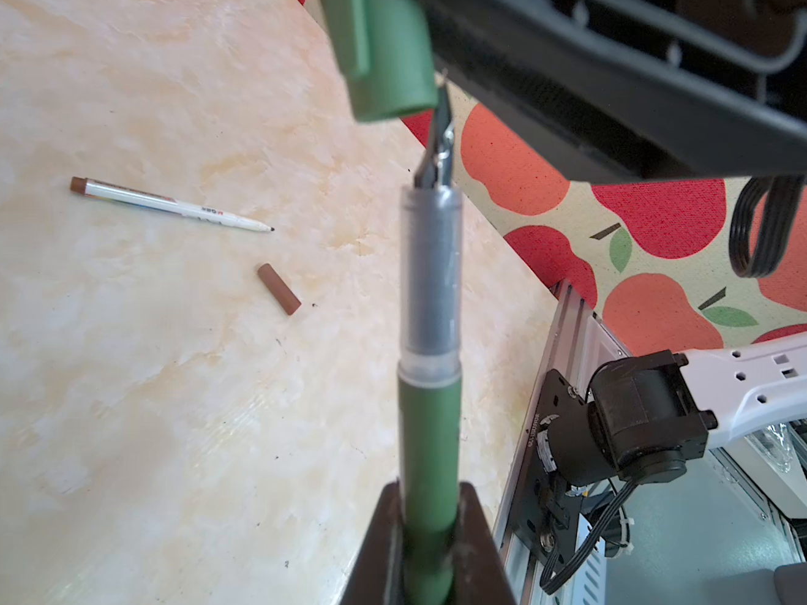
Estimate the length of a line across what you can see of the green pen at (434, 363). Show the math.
True span ~ 1.1 cm
Opposite edges: (399, 363), (460, 363)
Span in pixels = 460 - 399 = 61 px
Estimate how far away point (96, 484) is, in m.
0.203
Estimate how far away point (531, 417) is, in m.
0.435
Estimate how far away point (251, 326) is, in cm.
29.6
